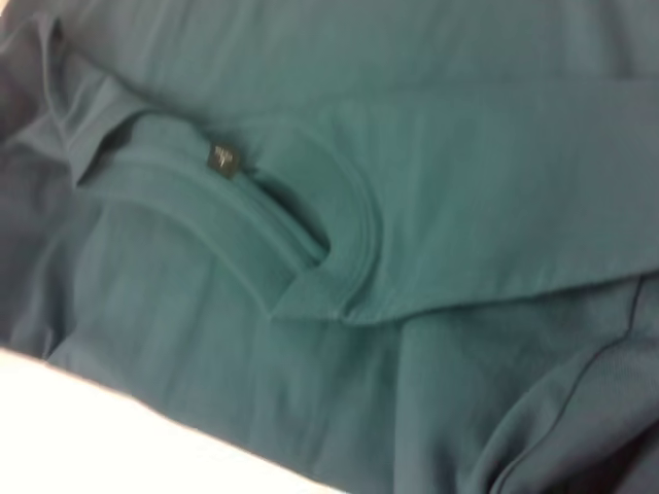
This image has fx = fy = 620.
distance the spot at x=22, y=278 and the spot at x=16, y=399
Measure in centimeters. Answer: That's roughly 7.3 cm.
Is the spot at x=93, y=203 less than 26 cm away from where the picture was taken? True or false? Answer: false
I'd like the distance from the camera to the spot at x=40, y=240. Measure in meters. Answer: 0.384 m or so.
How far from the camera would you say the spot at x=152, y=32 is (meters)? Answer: Around 0.379 m.
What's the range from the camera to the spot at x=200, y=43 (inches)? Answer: I'd estimate 14.1 in.
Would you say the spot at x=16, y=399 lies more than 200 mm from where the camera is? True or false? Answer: true
